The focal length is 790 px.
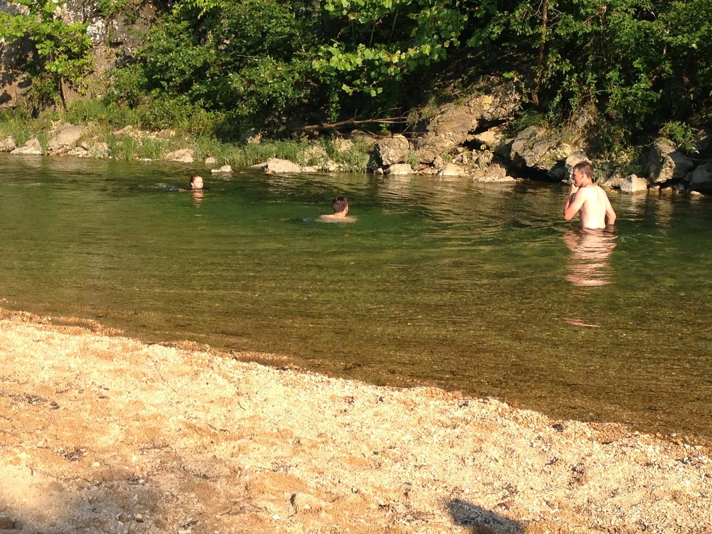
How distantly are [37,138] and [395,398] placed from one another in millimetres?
26691

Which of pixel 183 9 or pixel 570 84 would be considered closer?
pixel 570 84

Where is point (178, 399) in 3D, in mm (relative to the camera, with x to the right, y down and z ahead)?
(-1065, 796, 4730)

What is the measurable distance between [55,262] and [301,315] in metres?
3.64

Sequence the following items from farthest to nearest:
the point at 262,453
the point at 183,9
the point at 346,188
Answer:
1. the point at 183,9
2. the point at 346,188
3. the point at 262,453

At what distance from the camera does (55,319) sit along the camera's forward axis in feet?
22.1

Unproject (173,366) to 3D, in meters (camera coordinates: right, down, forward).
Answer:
(-1.23, 0.67, 5.32)

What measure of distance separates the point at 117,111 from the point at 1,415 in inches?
1096

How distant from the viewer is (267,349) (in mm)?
6109

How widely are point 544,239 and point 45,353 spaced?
25.4 ft

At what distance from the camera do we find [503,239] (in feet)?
37.3

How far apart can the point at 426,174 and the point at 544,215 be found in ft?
28.8

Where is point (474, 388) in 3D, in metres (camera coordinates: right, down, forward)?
(0.80, 0.82, 5.34)

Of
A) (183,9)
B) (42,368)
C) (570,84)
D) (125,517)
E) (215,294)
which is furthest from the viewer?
(183,9)

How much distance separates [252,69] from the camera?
85.5 feet

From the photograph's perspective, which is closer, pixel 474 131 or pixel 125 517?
pixel 125 517

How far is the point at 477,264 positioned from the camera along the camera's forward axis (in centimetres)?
953

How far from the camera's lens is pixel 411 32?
75.8 feet

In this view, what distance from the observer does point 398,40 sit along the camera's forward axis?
2477 cm

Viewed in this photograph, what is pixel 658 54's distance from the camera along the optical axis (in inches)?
792

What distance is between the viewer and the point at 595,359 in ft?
19.6

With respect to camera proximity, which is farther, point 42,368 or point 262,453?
point 42,368

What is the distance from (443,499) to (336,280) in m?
4.98
